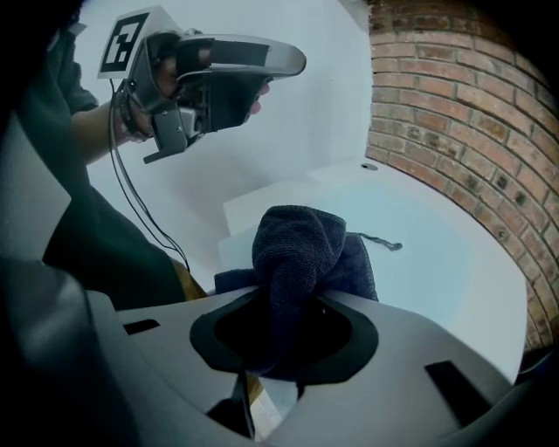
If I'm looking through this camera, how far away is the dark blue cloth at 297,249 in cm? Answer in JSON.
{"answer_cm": 8.4}
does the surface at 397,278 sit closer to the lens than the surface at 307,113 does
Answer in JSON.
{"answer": true}
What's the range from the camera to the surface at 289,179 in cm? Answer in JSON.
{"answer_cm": 43.7}
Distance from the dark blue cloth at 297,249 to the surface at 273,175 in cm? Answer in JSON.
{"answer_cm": 37.6}
